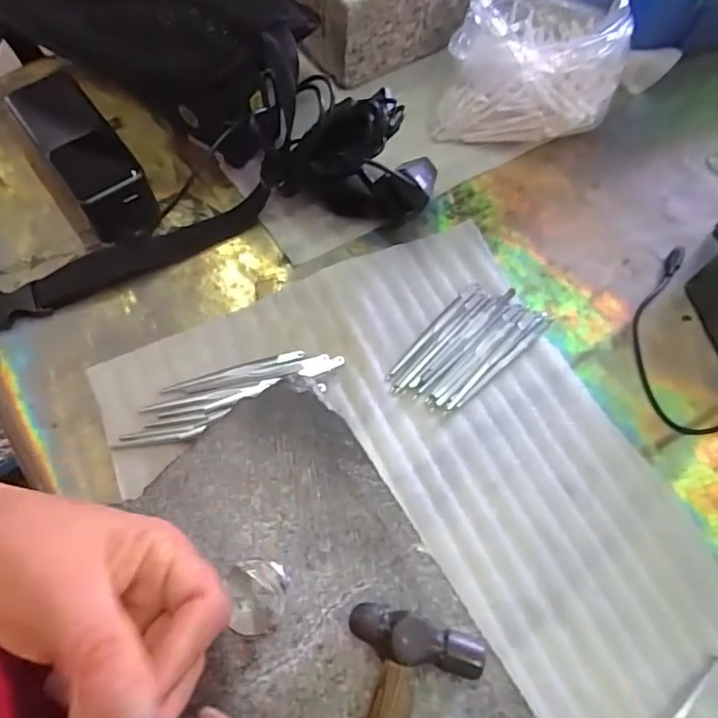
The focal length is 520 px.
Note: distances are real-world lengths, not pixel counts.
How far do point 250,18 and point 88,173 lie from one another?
189 mm

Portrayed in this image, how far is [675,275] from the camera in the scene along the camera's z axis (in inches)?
16.82

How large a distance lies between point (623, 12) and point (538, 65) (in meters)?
0.085

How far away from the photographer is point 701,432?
37.5 centimetres

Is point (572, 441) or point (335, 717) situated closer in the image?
point (335, 717)

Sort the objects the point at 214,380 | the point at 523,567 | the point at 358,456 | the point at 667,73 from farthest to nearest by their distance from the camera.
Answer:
the point at 667,73 → the point at 214,380 → the point at 523,567 → the point at 358,456

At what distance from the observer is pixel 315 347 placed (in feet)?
1.238

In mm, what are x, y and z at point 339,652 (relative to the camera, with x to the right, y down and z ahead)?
(-10, 147, 253)

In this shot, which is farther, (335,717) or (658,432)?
(658,432)

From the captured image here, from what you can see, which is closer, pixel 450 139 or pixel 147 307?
pixel 147 307

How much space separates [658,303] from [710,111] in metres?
0.247

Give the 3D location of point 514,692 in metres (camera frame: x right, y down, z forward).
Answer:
(0.076, 0.165, 0.252)

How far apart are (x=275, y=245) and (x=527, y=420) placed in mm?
232

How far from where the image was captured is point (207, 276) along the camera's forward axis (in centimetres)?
40.3

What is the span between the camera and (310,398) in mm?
308

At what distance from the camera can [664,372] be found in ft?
1.298

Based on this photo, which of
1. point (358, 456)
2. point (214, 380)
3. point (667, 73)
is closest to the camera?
point (358, 456)

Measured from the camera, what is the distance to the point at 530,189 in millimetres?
461

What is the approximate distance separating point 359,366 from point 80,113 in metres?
0.291

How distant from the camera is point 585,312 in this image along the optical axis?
0.412 meters

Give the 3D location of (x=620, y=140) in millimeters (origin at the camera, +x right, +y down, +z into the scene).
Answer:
(240, -201, 499)

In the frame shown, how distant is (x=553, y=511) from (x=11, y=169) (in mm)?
500

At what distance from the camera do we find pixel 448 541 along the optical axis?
0.333 m
